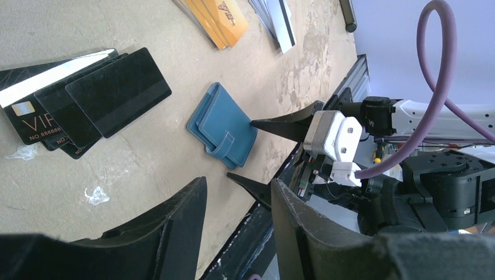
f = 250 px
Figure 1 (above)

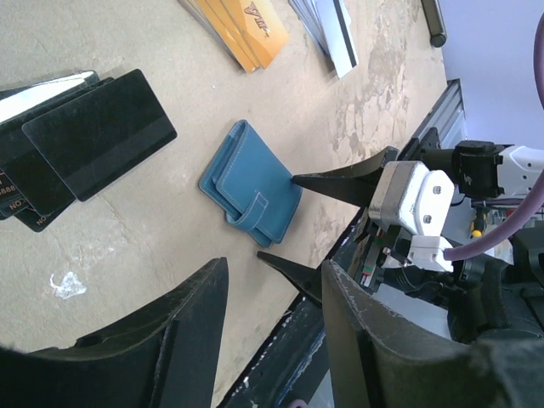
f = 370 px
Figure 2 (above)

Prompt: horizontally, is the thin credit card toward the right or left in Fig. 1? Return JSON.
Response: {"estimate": "left"}

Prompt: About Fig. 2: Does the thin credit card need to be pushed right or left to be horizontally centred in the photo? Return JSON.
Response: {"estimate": "right"}

